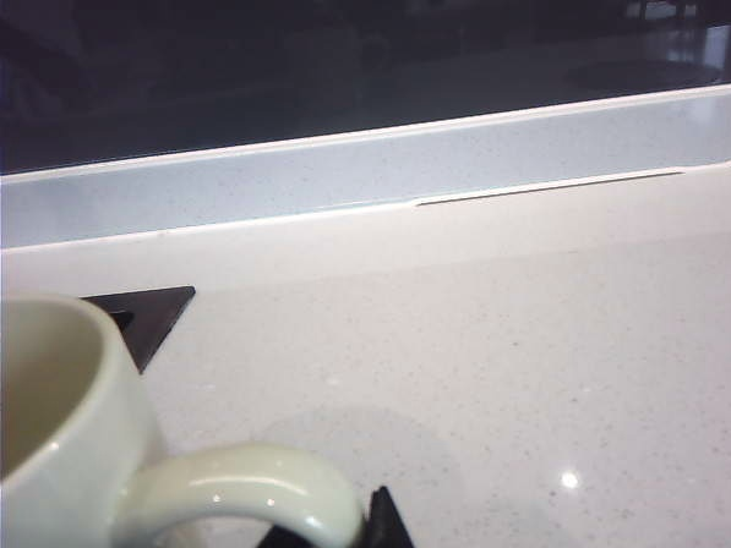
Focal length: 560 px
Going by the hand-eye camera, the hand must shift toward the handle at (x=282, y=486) up.
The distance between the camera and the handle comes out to 8.6 centimetres.
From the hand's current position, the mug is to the left.
